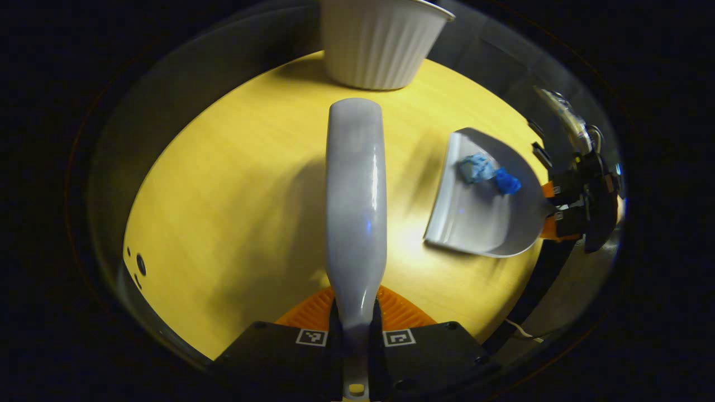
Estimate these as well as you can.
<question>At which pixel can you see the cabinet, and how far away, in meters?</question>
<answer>cabinet not found</answer>
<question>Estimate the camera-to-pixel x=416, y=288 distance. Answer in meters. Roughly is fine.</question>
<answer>0.17 m</answer>
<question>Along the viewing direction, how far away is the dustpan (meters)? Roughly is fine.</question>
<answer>0.18 m</answer>
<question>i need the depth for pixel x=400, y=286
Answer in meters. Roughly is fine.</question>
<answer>0.17 m</answer>
